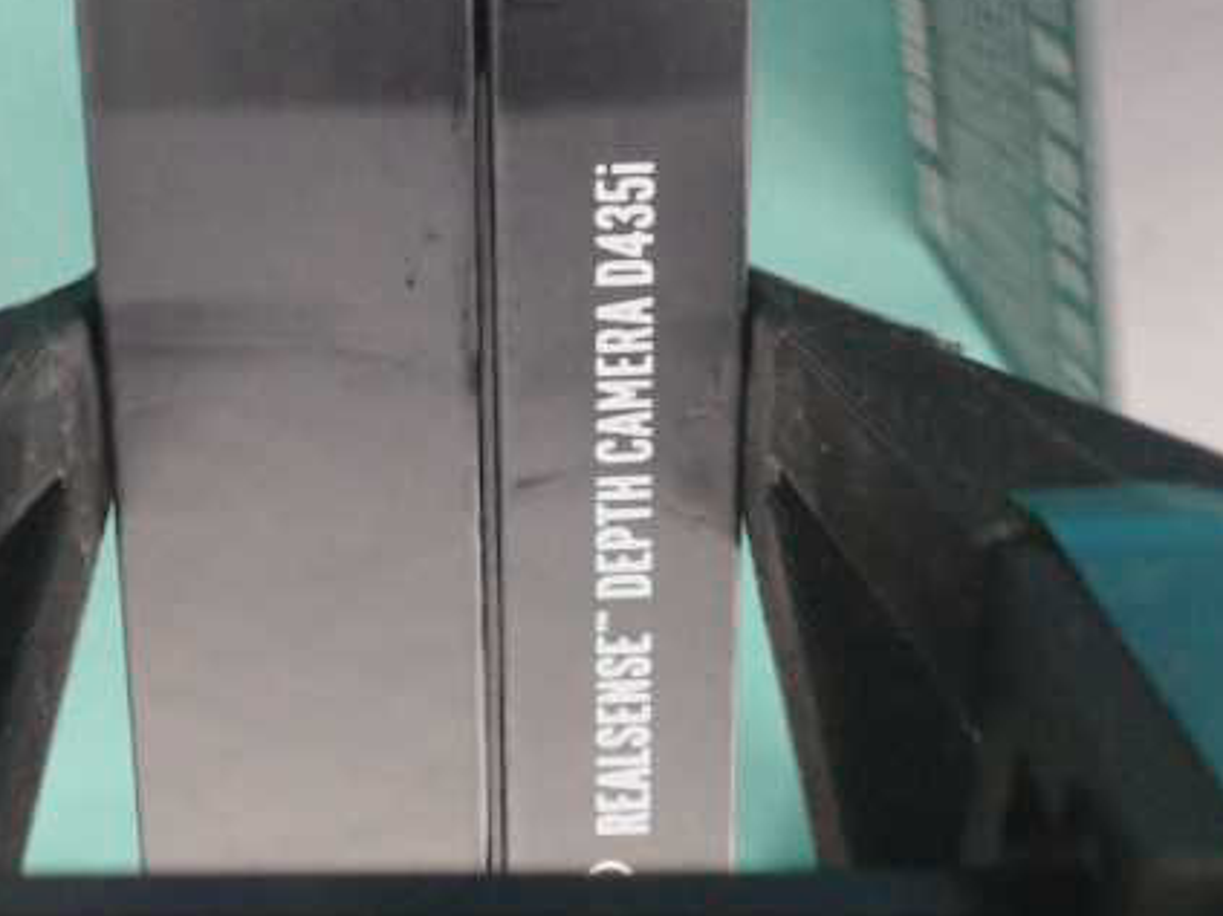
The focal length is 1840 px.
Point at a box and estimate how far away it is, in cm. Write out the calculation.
Pixel: (414, 287)
Edge pixels: (96, 218), (747, 218)
Size in the image = 747 - 96 = 651 px
Real size ≈ 5.1 cm
Depth = focal length * real size / size in the image = 1840 * 5.1 / 651 = 14.4 cm
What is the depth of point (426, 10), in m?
0.14
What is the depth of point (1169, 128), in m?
0.24
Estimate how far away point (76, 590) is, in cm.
14.9
